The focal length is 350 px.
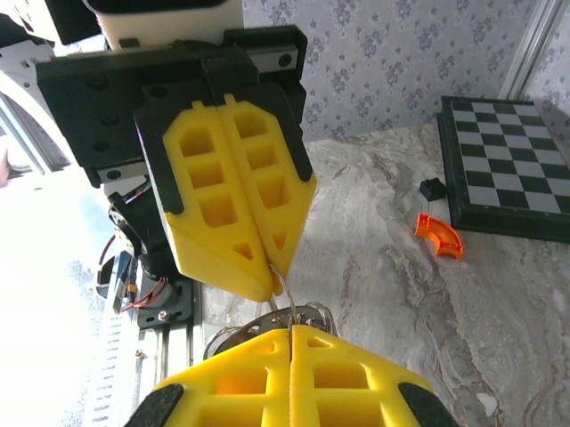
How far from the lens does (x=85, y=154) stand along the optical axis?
0.133 meters

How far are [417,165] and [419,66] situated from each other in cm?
23.1

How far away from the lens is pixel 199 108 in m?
0.115

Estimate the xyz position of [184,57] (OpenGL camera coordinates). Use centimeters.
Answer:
(-3.6, 5.6, -12.3)

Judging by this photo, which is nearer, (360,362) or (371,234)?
(360,362)

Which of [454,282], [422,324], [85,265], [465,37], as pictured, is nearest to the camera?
[422,324]

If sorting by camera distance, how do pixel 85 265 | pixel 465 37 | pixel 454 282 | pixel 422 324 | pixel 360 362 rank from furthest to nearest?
pixel 465 37 → pixel 85 265 → pixel 454 282 → pixel 422 324 → pixel 360 362

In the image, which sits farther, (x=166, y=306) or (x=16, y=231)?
(x=16, y=231)

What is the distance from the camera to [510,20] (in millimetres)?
689

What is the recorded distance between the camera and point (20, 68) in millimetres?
357

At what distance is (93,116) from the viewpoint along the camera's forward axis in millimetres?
122

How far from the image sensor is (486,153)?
597 millimetres

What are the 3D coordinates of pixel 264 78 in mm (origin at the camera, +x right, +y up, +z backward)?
(-9, 60, -155)

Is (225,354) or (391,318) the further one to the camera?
(391,318)

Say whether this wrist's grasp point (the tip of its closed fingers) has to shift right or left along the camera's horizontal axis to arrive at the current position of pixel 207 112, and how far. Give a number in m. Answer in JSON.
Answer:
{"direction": "left", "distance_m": 0.027}

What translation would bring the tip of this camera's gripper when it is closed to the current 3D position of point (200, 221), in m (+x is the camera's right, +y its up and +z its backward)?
(-0.026, 0.033, -0.010)

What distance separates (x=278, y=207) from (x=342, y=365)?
5.4 cm

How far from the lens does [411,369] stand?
387 mm

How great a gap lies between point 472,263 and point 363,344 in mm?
203

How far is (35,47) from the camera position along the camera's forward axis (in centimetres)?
36.0

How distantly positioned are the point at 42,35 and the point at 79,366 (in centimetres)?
36.7

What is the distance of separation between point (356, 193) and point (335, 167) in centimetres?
8.0

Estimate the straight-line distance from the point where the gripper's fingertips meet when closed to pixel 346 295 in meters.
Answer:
0.381

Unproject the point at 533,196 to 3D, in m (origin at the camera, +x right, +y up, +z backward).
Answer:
(0.371, 0.027, -0.515)

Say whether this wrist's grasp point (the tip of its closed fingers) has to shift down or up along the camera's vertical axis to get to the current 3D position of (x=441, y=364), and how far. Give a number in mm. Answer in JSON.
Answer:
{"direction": "down", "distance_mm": 135}

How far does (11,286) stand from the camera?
49.8 centimetres

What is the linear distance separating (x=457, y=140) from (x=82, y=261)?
26.11 inches
